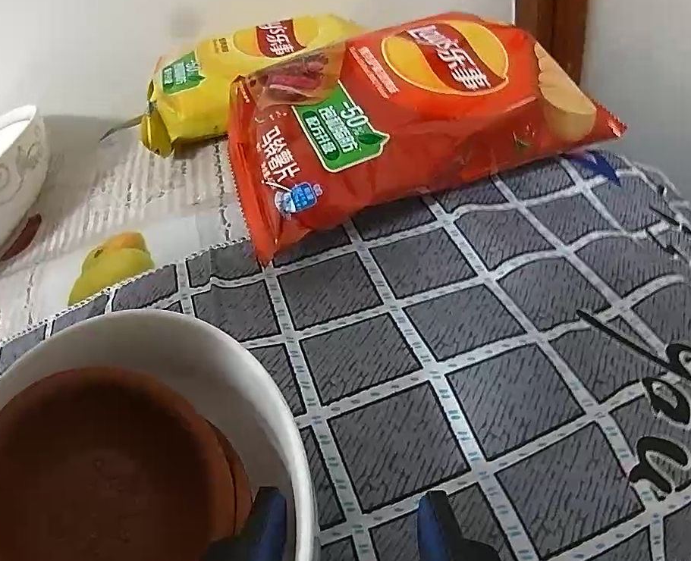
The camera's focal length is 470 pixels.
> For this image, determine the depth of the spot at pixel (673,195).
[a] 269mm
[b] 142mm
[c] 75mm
a
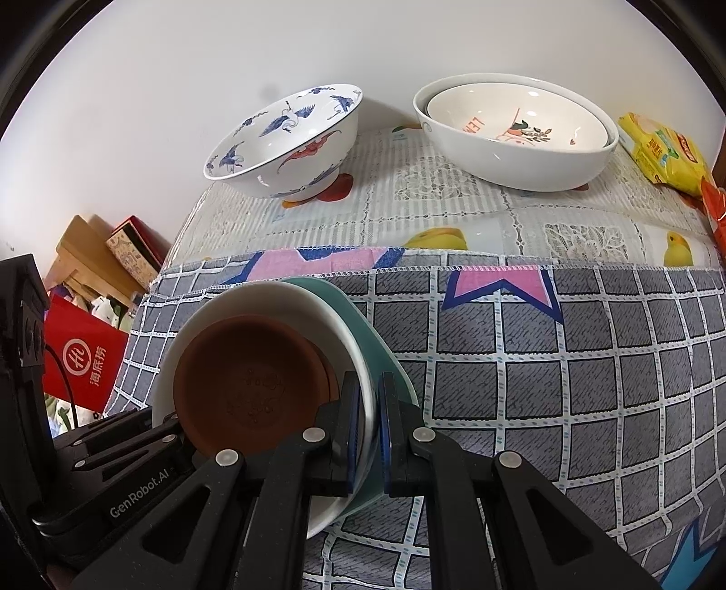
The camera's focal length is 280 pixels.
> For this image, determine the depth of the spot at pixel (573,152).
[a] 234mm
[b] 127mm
b
